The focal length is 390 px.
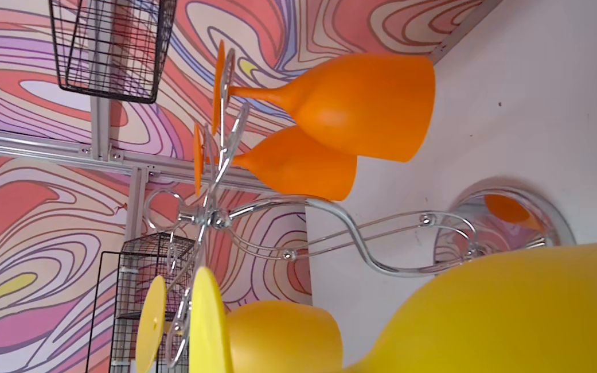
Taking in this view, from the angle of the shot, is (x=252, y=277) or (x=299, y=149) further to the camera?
(x=252, y=277)

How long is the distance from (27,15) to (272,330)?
0.516 m

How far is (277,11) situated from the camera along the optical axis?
0.537 m

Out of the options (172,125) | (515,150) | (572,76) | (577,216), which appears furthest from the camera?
(172,125)

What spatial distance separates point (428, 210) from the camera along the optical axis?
54.2cm

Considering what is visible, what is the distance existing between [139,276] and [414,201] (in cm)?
49.8

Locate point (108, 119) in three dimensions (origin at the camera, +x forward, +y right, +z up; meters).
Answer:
(0.629, -0.335, 0.110)

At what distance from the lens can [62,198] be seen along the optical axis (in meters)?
0.704

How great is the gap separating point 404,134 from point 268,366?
209 mm

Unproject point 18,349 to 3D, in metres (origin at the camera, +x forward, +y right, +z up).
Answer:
(0.577, -0.482, -0.264)

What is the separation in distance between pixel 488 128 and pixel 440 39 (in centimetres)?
17.3

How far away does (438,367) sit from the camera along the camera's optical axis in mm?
127

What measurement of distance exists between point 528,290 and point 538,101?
370 mm

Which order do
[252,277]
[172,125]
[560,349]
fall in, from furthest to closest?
[252,277]
[172,125]
[560,349]

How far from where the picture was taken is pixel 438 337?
0.433 feet

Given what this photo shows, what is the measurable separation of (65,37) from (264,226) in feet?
1.767

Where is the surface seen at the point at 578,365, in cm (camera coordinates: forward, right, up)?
(12.2, 7.6, -4.7)

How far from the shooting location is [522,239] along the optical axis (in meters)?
0.419

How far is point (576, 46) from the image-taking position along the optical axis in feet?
1.396

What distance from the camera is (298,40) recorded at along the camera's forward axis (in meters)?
0.582

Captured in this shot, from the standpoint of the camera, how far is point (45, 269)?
0.643 metres

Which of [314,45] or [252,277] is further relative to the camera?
[252,277]

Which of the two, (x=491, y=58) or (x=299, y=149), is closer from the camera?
(x=299, y=149)
